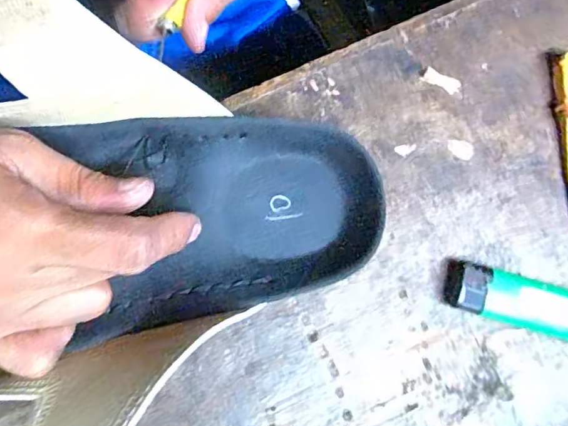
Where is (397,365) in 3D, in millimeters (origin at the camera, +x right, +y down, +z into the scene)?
(52, 70, 247)

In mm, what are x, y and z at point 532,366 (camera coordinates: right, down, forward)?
(116, 71, 254)

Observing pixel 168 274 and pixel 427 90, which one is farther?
pixel 427 90

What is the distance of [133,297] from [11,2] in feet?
0.410

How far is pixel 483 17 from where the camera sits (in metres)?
0.273

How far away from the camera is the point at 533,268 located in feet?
0.848

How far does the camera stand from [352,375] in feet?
0.800

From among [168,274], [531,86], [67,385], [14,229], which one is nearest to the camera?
[14,229]

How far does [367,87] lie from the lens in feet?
0.854

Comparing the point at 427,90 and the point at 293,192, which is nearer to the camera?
the point at 293,192

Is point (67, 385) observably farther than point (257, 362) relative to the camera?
No

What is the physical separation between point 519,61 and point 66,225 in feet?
0.807

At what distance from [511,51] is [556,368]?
0.162 metres

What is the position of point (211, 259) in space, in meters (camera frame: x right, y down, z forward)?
(-0.033, 0.020, 0.224)

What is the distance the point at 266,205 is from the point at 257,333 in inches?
2.37

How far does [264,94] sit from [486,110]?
4.64 inches

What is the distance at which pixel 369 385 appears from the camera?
244mm

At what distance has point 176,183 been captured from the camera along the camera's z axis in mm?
226

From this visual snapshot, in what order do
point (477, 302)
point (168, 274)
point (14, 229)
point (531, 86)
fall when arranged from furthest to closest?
point (531, 86) > point (477, 302) > point (168, 274) > point (14, 229)

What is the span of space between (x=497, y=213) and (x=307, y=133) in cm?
10.9

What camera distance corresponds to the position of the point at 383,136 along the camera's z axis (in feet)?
0.848

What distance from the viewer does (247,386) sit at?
0.237 meters

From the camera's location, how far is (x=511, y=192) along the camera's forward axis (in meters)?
0.262
